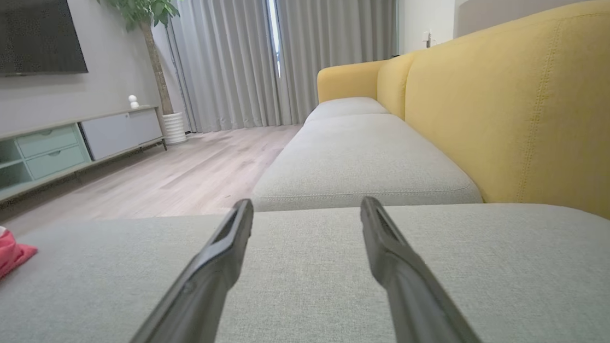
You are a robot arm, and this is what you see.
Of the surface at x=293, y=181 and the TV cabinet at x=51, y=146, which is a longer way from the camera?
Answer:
the TV cabinet at x=51, y=146
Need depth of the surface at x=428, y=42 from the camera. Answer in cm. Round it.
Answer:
208 centimeters
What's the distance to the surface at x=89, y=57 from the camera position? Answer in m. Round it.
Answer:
2.53 meters
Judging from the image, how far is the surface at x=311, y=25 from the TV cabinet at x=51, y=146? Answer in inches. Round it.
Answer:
116 inches
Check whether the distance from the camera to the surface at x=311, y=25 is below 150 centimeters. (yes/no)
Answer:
no
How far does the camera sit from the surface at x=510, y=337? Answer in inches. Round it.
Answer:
8 inches
